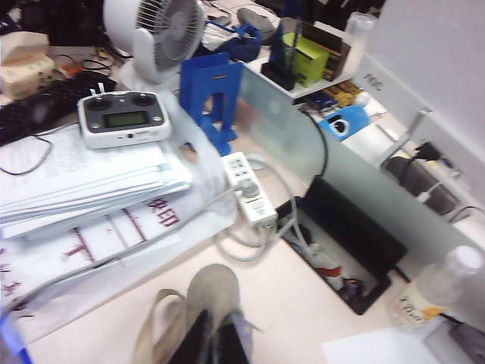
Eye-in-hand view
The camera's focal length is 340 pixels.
1. Does the power strip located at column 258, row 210 have a width above 1.3 inches? Return JSON.
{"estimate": true}
2. Should the white fan go left or right if it is to be horizontally centred in this photo? Return JSON.
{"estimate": "right"}
3. Left or right: which way does the plastic bottle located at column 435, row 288 travel to reach the white fan in this shot? Return JSON.
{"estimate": "left"}
4. The white fan is the target. Which way does the power strip have to move in the image to reach it, right or left? Return JSON.
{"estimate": "left"}
5. Is the blue stand located at column 208, row 76 found to the left or right of the plastic bottle in this wrist-cam image? Return JSON.
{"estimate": "left"}
